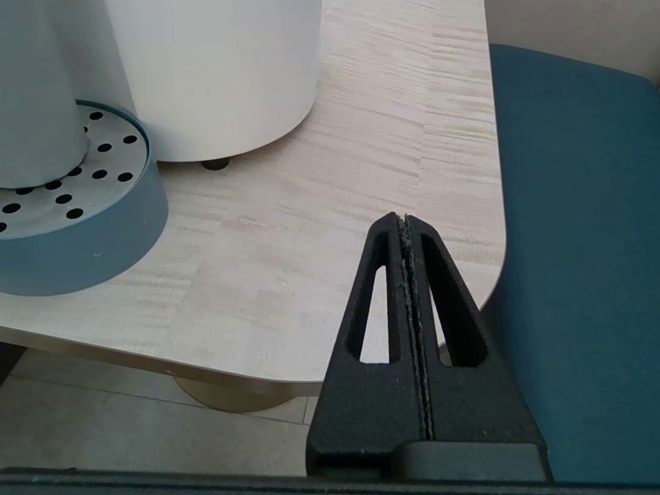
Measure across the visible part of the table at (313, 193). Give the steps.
True size ≈ 40.4 cm
Opposite edges: (0, 340), (494, 110)
Apparent size = √((494 - 0)² + (340 - 110)²) = 545 px
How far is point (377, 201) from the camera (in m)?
0.315
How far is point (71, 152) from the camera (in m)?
0.234
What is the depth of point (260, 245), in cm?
27.2
